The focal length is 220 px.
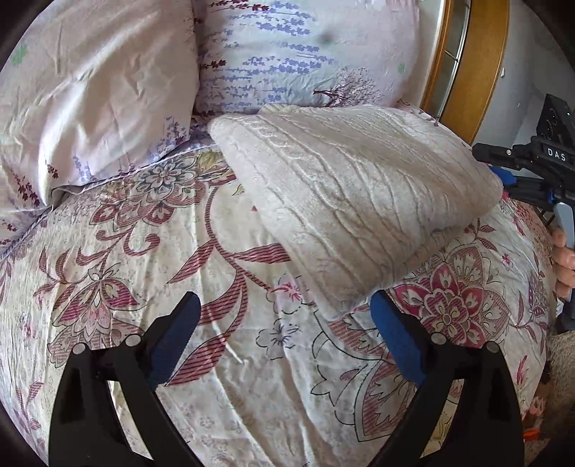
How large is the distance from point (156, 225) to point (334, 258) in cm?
14.2

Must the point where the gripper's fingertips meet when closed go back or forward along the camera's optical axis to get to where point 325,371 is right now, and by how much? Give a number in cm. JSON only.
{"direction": "back", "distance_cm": 2.8}

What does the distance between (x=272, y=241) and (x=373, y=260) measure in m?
0.076

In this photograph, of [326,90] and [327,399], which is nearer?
[327,399]

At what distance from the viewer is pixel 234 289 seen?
0.433 feet

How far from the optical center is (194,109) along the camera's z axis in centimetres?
24.0

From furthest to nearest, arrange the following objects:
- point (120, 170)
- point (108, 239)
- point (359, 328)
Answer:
point (120, 170) → point (108, 239) → point (359, 328)

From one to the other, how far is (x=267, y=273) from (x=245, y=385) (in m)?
0.072

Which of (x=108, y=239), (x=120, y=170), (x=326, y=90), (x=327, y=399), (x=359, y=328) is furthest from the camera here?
(x=326, y=90)

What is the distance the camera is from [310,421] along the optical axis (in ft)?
0.272

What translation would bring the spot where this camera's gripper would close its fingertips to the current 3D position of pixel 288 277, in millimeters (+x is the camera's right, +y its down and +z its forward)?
(1, -7, 10)

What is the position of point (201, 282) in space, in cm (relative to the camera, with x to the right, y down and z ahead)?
(-5.5, 3.1, 13.2)

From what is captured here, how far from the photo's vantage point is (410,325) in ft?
0.253

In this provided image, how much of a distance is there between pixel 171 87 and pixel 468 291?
13.12 inches

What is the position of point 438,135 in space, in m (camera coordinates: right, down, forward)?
(0.179, -0.115, 0.194)

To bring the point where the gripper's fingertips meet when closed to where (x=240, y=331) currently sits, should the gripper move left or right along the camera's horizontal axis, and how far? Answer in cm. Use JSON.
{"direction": "left", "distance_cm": 2.6}

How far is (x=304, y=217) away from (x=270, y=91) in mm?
215

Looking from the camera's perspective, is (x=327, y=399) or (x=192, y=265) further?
(x=192, y=265)

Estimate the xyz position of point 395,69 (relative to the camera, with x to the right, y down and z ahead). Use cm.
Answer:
(17.9, -26.9, 25.2)

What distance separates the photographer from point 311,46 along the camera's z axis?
19.6 centimetres

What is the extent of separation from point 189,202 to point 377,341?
0.180 metres

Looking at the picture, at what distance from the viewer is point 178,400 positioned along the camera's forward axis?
0.079 metres

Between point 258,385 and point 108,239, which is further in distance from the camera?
point 108,239

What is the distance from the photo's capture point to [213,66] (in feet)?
0.638

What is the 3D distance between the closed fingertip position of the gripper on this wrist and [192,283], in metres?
0.061

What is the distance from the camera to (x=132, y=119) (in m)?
0.149

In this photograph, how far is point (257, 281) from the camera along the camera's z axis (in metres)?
0.137
